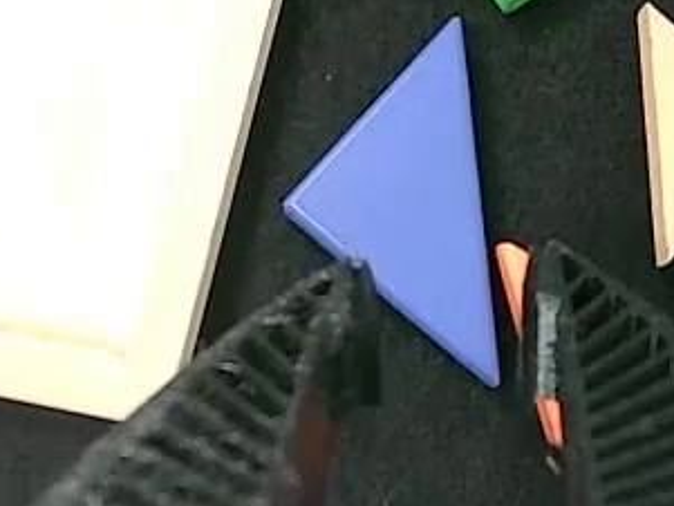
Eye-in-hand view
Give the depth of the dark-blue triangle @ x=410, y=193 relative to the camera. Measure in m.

0.18 m

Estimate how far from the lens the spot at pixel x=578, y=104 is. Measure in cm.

19 cm

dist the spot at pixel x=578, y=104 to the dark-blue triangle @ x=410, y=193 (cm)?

4 cm

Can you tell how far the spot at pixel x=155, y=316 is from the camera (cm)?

18 cm

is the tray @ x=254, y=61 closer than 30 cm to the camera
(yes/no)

yes

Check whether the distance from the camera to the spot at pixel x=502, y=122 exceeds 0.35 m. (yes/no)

no

